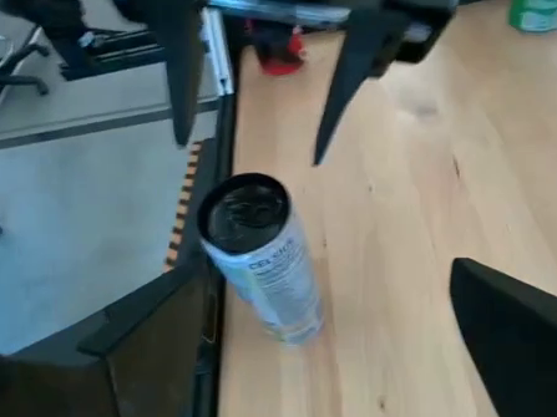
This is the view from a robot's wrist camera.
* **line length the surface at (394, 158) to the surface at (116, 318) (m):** 0.390
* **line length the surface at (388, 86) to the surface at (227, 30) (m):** 0.229
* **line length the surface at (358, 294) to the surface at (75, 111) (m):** 2.112
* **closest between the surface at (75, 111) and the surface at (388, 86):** surface at (388, 86)
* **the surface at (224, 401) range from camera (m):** 0.324
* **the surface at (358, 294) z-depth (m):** 0.349
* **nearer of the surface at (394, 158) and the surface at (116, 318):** surface at (116, 318)
